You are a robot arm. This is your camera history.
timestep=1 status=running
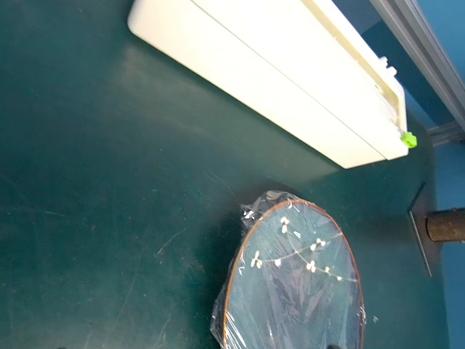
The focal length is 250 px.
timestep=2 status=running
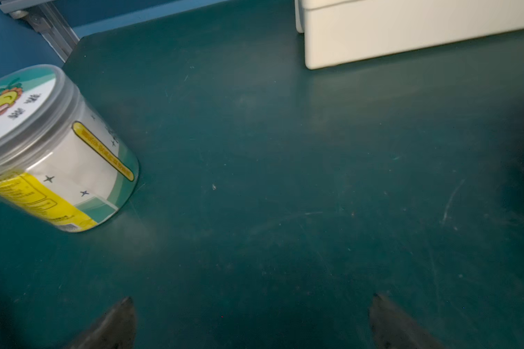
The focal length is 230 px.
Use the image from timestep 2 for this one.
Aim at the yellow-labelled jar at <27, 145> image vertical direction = up
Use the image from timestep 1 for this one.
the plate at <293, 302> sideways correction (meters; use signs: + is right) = 0.09
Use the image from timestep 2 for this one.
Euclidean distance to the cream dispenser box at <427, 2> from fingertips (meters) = 0.23
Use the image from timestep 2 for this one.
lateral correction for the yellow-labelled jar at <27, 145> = left
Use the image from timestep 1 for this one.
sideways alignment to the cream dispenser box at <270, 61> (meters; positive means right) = 0.06
